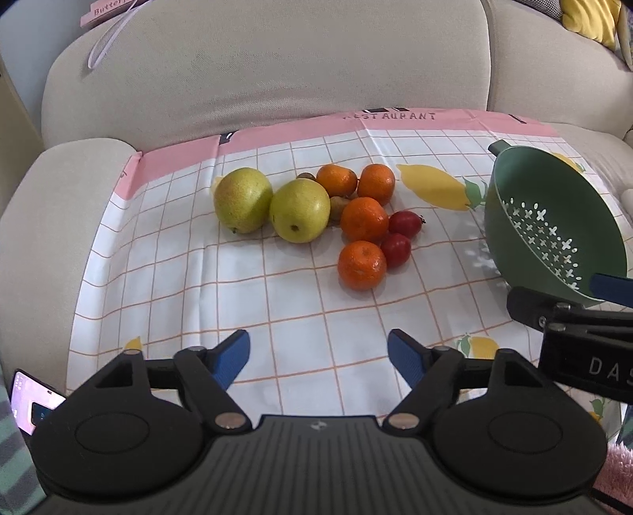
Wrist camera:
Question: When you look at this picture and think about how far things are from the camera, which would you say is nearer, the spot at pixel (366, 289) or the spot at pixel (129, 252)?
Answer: the spot at pixel (366, 289)

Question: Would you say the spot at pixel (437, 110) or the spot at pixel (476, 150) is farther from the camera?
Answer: the spot at pixel (437, 110)

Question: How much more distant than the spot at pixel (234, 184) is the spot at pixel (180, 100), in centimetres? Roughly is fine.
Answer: 15 centimetres

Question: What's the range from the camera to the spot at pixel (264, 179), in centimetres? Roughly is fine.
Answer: 30 centimetres

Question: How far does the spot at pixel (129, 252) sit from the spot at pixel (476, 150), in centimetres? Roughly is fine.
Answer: 53 centimetres

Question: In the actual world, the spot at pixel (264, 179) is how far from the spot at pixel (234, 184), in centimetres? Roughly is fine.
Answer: 4 centimetres

